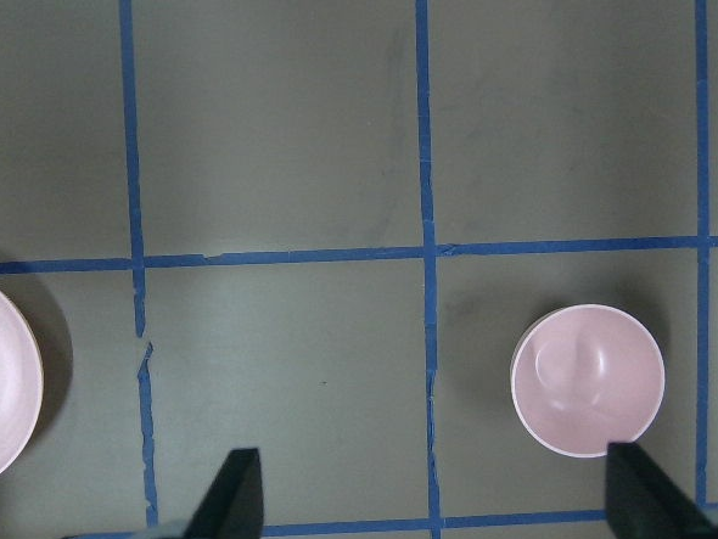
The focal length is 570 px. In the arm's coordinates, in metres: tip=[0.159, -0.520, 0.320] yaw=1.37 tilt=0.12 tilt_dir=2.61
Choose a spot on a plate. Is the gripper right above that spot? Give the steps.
Plate: pixel (18, 363)
Where the gripper would land: (392, 325)
Offset right in the image: about -0.309 m
Offset up in the image: about -0.022 m
Image right, in the arm's axes = (cos(yaw), sin(yaw)) = (cos(1.37), sin(1.37)) = (0.199, 0.980)
Image up, in the arm's axes = (-sin(yaw), cos(yaw)) = (-0.980, 0.199)
Move = offset right * image right + offset up * image up = -0.309 * (0.199, 0.980) + (-0.022) * (-0.980, 0.199) = (-0.040, -0.307) m
Goal = tip + move = (0.159, -0.520) + (-0.040, -0.307) = (0.119, -0.827) m
Distance to move = sqrt((-0.040)^2 + (-0.307)^2) = 0.310 m
Lined up (within 0.02 m)? 0.310 >= 0.02, so no
